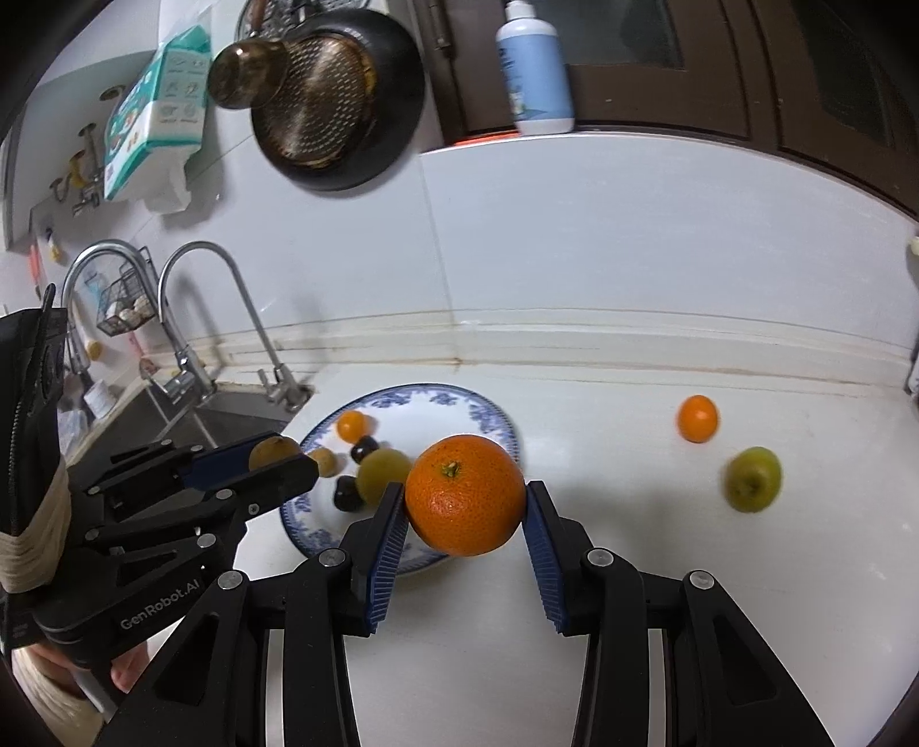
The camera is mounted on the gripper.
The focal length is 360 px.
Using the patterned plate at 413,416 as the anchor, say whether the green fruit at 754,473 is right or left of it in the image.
right

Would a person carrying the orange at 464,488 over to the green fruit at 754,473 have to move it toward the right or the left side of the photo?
right

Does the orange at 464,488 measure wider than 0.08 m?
No.

